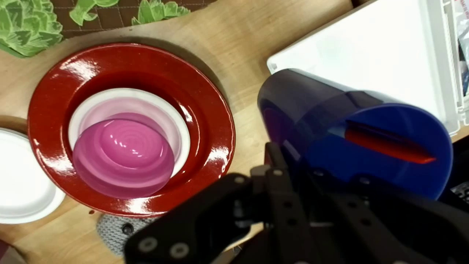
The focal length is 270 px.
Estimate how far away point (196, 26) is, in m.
0.321
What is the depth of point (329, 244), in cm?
8.6
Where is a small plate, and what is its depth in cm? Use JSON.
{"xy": [185, 139], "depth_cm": 36.3}
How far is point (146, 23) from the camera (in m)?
0.287
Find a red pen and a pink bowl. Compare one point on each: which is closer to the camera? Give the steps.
Red pen: pixel (390, 146), depth ≈ 17.0 cm
Pink bowl: pixel (124, 146), depth ≈ 37.0 cm
Compare the depths: 17.0 < 37.0
Answer: red pen
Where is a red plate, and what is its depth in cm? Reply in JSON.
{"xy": [212, 121], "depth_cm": 35.7}
